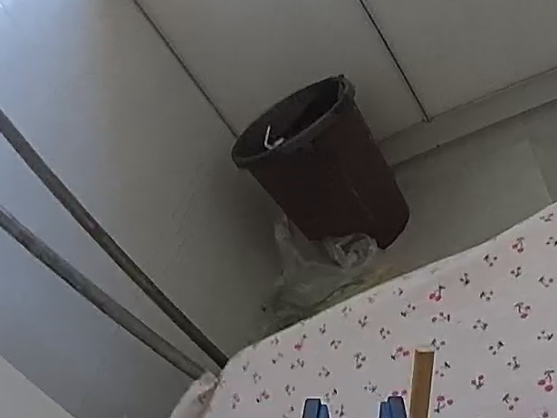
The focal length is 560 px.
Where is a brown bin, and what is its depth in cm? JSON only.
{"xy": [313, 154], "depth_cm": 92.1}
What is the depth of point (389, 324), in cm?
50.7
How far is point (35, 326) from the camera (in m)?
0.599
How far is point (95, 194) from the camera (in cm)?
77.9
